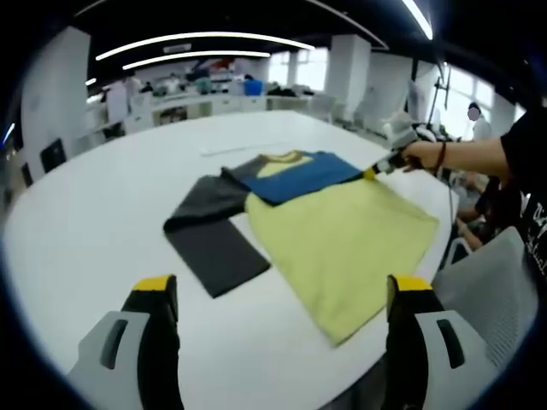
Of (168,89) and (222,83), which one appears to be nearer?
(168,89)

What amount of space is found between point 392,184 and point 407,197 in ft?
0.216

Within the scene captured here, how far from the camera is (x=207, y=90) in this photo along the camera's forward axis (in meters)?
4.392

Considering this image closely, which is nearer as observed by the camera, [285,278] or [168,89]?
[285,278]

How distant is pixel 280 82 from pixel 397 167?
6521 mm

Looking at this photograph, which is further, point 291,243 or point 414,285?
point 291,243

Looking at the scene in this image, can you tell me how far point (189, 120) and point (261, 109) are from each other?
1.670m

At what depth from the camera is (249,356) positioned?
13.1 centimetres

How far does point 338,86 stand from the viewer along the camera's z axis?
3580 millimetres

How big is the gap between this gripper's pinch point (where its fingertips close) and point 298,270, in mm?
109

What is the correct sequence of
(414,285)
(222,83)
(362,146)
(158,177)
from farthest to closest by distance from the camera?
1. (222,83)
2. (362,146)
3. (158,177)
4. (414,285)

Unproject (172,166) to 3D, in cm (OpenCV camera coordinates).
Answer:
(-29.8, -9.6, 42.8)

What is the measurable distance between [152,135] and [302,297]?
3.101 feet

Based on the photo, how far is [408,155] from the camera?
1.100 ft

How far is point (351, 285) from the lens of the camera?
0.205 m

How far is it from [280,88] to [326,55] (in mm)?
3305

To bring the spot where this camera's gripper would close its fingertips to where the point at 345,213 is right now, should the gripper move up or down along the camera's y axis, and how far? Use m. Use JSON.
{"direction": "up", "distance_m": 0.028}

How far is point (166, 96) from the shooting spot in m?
3.810

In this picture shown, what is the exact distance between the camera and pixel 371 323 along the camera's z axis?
0.527ft

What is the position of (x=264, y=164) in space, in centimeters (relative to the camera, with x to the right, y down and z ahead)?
(-4.1, -9.4, 45.1)

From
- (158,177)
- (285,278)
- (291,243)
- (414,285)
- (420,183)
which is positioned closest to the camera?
(414,285)

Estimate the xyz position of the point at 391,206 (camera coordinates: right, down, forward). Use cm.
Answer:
(24.7, 1.0, 35.2)

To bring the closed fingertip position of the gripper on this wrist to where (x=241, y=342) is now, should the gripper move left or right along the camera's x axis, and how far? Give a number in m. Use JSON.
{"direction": "left", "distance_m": 0.038}

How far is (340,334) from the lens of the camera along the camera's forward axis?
15.2 cm

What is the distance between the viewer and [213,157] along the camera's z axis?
483 millimetres

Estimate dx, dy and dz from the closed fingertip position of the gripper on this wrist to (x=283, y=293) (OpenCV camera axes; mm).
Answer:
(5, 58, 72)

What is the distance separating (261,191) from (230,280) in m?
0.189
